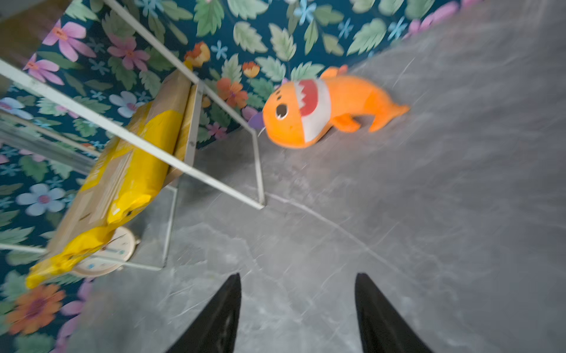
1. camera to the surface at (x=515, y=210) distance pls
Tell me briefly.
7.8 inches from the camera.
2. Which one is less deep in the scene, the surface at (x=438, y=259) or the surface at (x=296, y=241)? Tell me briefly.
The surface at (x=438, y=259).
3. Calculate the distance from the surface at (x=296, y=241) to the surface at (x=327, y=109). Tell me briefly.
7.8 inches or so.
